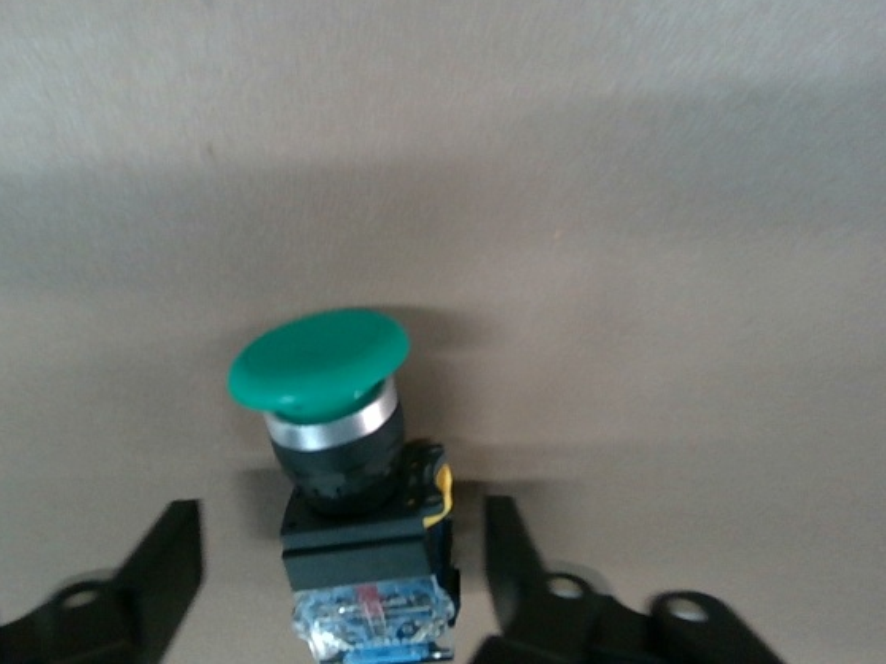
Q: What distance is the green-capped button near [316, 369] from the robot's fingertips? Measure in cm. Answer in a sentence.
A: From the fingertips, the distance to the green-capped button near [316, 369] comes to 6.2 cm.
